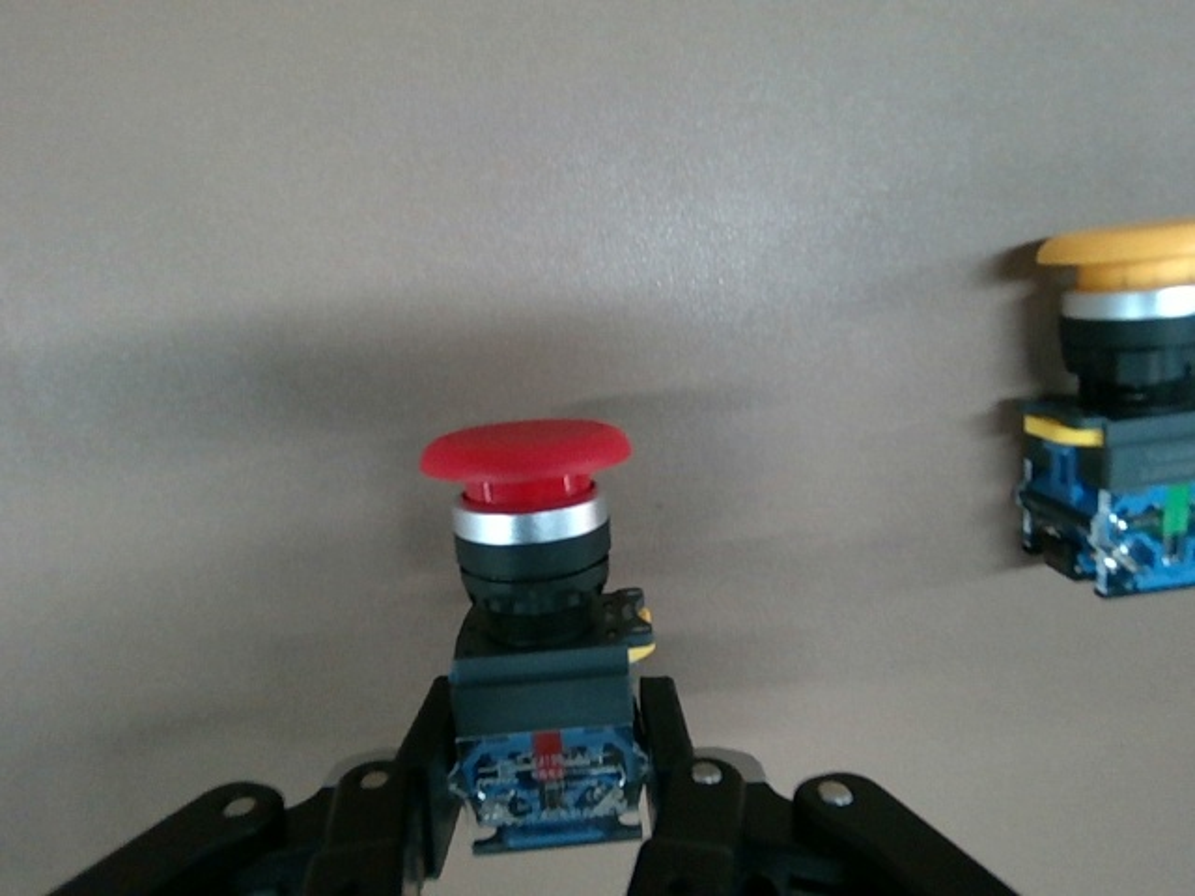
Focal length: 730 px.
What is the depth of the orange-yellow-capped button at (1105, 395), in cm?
15.3
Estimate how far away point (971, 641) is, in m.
0.184
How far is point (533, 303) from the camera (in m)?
0.163
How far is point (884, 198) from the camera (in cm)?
16.1
